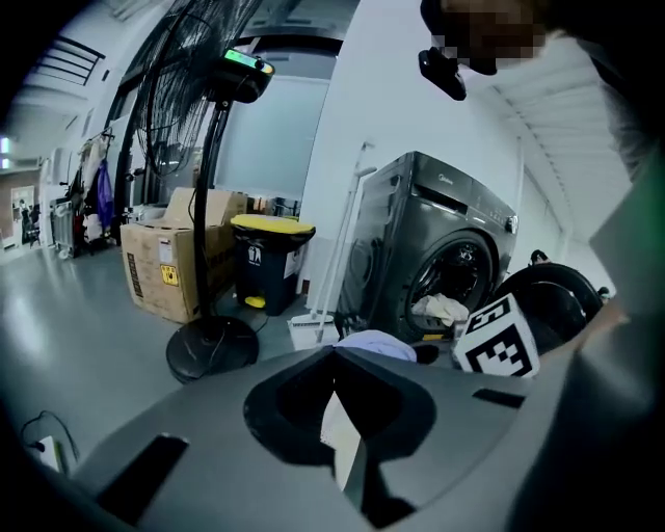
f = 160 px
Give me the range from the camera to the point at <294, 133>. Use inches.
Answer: 43.5 in
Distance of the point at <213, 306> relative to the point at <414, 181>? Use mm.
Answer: 1150 mm
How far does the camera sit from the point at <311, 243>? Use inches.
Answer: 42.9 in
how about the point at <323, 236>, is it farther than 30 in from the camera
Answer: Yes
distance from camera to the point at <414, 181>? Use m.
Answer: 0.336 m
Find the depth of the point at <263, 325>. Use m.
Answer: 0.808 m
